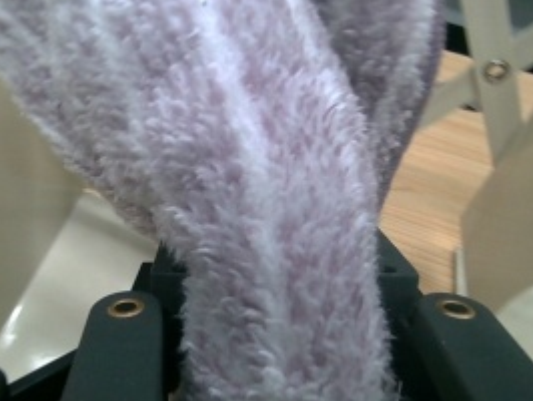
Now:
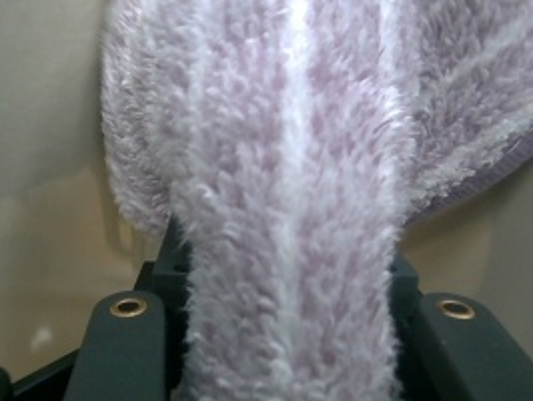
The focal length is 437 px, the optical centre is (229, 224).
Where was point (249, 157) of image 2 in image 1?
moved
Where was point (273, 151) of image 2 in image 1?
moved
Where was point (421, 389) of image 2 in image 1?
on the gripper
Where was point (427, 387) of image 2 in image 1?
on the gripper
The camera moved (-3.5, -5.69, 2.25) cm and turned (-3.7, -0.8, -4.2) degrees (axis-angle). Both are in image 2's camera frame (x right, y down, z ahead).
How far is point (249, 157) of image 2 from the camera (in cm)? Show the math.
Match in image 1: it moved, so can't triangulate
Depth ≈ 6.8 cm
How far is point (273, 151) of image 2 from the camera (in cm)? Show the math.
Match in image 1: it moved, so can't triangulate
Depth ≈ 6.7 cm
